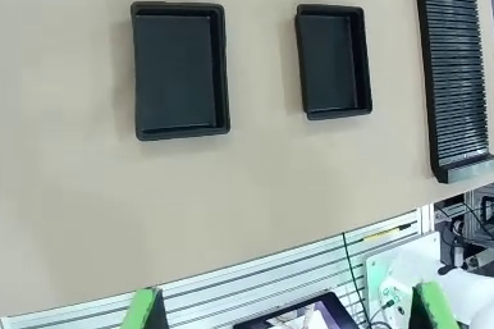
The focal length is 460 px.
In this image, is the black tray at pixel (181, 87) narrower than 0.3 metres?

yes

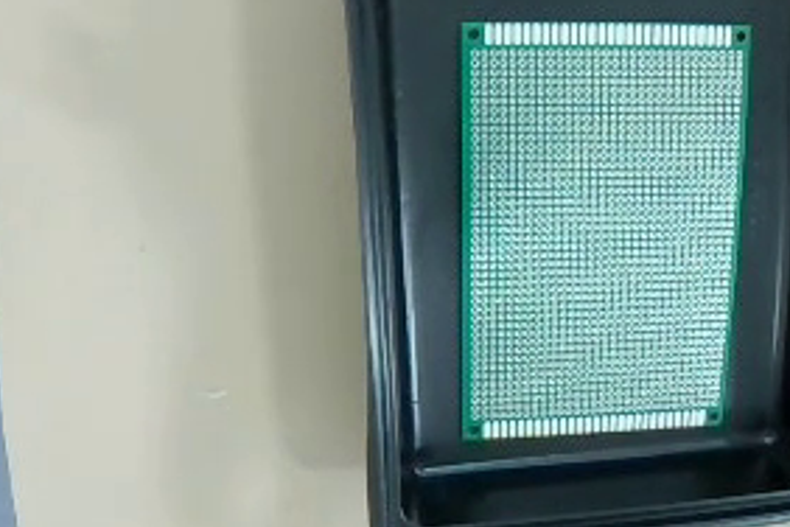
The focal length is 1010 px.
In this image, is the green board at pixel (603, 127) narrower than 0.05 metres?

no

